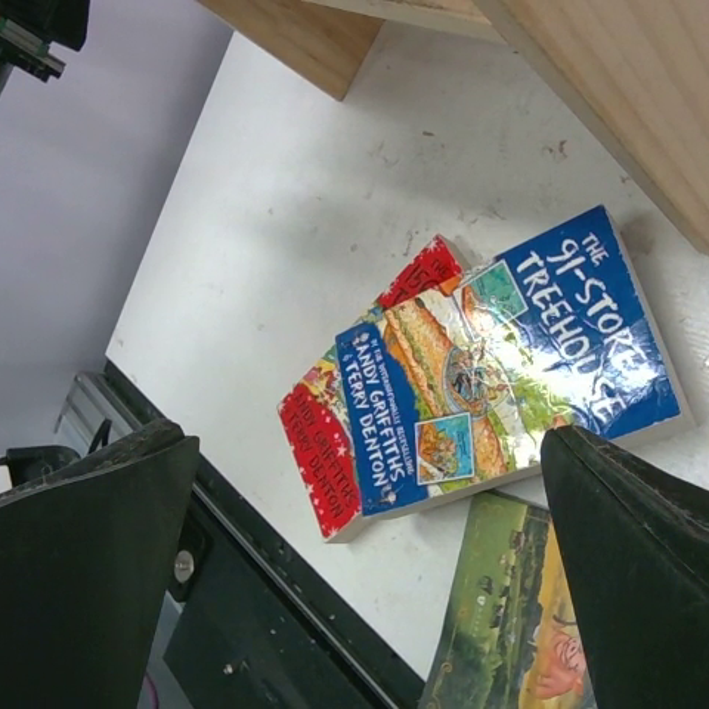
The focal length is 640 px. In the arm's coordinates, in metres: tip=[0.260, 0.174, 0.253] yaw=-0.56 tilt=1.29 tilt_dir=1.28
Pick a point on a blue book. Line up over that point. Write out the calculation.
Blue book: at (501, 361)
Where the gripper would land: (694, 500)
Error right in the image ≈ -0.082 m
Error up in the image ≈ 0.082 m
Image right, in the arm's axes = (cos(yaw), sin(yaw)) = (cos(-0.56), sin(-0.56)) = (0.847, -0.531)
Image up, in the arm's axes = (-sin(yaw), cos(yaw)) = (0.531, 0.847)
Move = error right × image right + error up × image up = -0.082 × (0.847, -0.531) + 0.082 × (0.531, 0.847) = (-0.026, 0.113) m
New position = tip + move = (0.260, 0.174) + (-0.026, 0.113) = (0.234, 0.287) m
Distance to move = √((-0.026)² + 0.113²) = 0.116 m
Lined up to begin with (within 0.02 m)? 0.116 ≥ 0.02, so no
